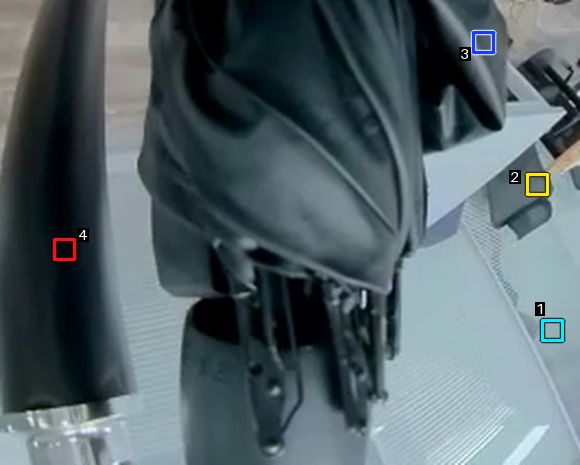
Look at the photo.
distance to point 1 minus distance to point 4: 166.0 cm.
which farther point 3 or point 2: Point 2.
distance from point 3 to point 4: 13.8 cm.
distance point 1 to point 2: 92.6 cm.
